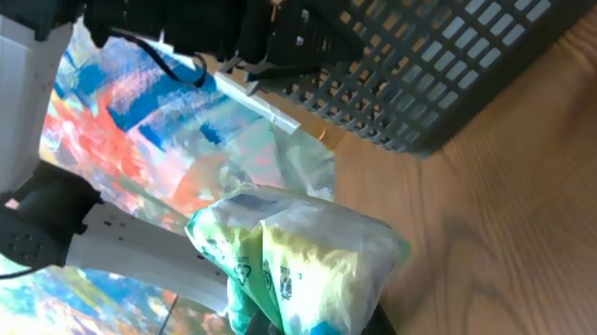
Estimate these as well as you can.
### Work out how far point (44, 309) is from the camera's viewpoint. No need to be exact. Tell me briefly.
151 cm.

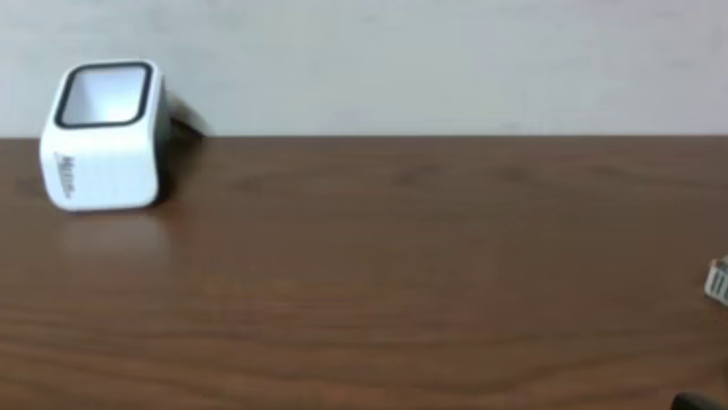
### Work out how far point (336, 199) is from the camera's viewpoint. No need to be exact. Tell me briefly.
51 cm.

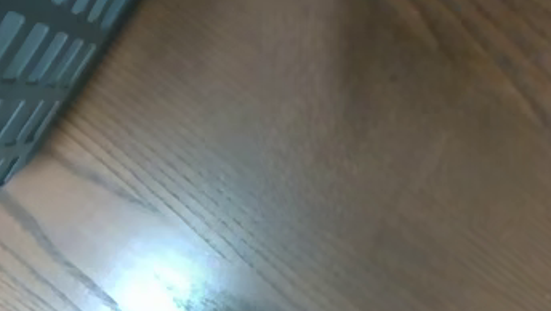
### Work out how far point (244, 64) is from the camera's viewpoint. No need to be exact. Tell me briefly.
32 cm.

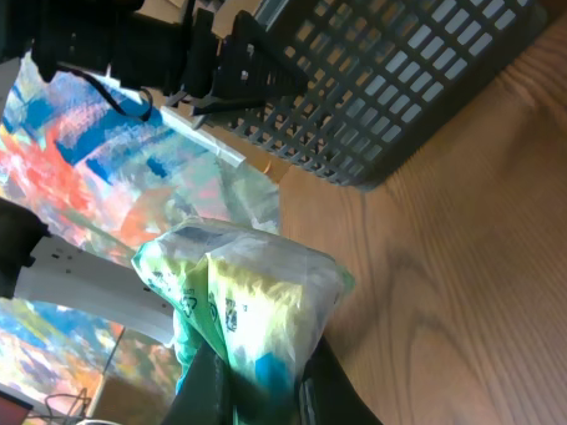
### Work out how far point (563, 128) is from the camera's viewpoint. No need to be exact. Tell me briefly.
40 cm.

